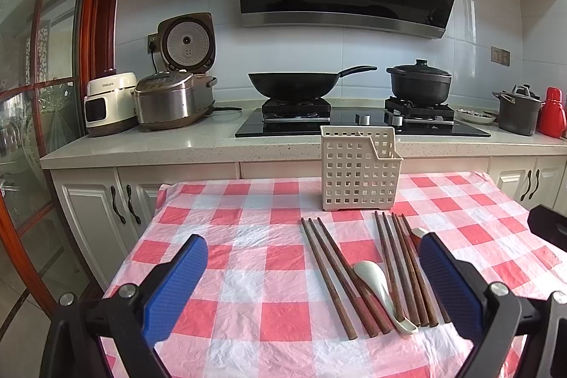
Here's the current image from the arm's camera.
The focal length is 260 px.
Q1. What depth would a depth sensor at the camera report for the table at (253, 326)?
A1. The camera is separated from the table at (253, 326) by 24.1 cm.

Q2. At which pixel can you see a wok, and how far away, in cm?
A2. (297, 84), 73.0 cm

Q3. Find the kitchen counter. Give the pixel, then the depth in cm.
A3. (149, 145), 59.3 cm

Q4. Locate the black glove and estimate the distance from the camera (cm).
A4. The camera can't see the black glove from here.

